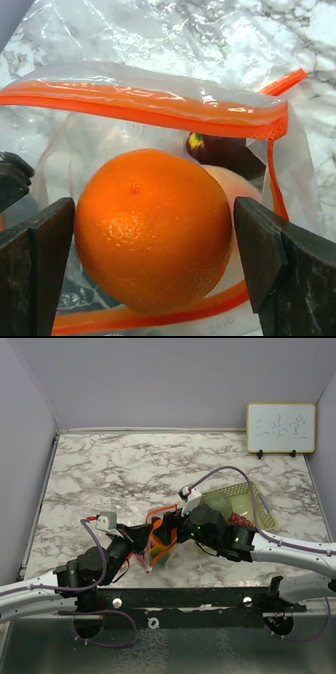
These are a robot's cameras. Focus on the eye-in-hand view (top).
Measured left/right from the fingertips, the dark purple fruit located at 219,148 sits 5 centimeters right.
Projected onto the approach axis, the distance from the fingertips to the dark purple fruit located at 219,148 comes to 9 centimeters.
